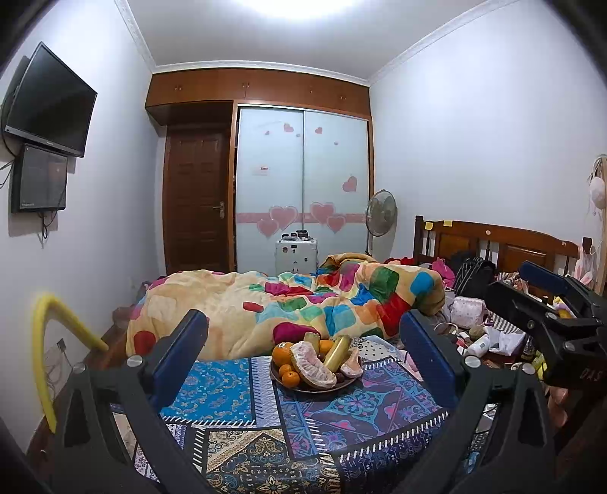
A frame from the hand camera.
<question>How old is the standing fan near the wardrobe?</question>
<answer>The photo doesn't show how old the fan is, so I can't tell.</answer>
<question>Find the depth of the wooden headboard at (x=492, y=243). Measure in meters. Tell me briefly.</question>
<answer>The camera is 1.12 m from the wooden headboard at (x=492, y=243).</answer>
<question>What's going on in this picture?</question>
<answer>Dark gripper arms reach into view around a plate of fruit on a patchwork-style cloth, with a messy bed, a wardrobe with heart designs, a fan and wall-mounted screens in the room behind.</answer>
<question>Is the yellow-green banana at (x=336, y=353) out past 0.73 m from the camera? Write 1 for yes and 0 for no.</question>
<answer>0</answer>
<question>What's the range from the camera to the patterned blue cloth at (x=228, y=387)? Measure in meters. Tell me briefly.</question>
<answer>I'd say 0.38 m.</answer>
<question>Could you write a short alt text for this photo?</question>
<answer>A plate of fruit sits on a patterned cloth in a cluttered bedroom, with dark robotic gripper arms in the foreground.</answer>
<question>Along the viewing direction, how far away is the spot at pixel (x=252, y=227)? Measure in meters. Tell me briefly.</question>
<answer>It's about 2.27 m away.</answer>
